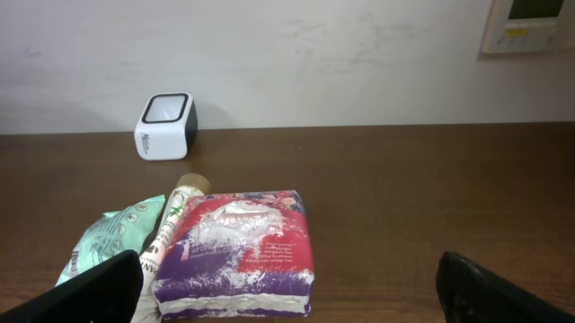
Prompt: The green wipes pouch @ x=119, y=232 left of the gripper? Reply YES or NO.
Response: YES.

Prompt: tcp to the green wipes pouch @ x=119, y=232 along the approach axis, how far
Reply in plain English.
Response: Moving straight along its axis, the tool tip reaches the level of the green wipes pouch @ x=119, y=232 after 16.5cm.

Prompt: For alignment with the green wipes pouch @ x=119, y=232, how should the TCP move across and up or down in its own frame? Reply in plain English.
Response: To line the gripper up with the green wipes pouch @ x=119, y=232 in its own frame, it should move 17.0cm to the left and 11.9cm down.

